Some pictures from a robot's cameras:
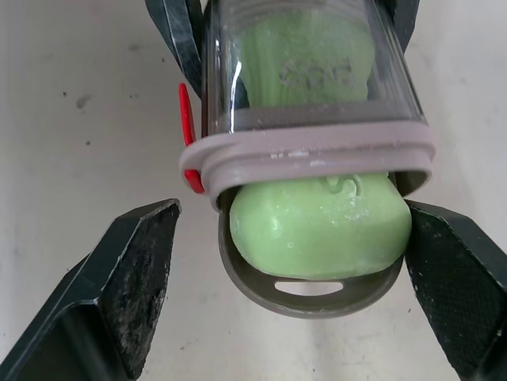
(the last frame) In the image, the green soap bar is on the right.
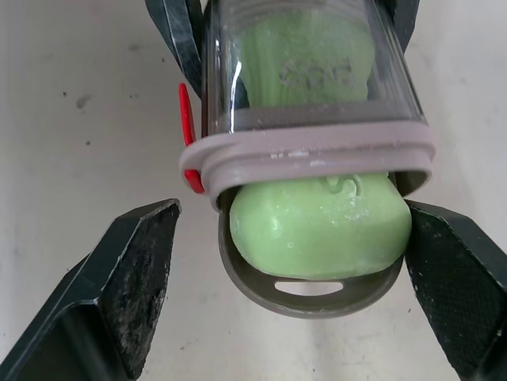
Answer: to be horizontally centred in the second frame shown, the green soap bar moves left.
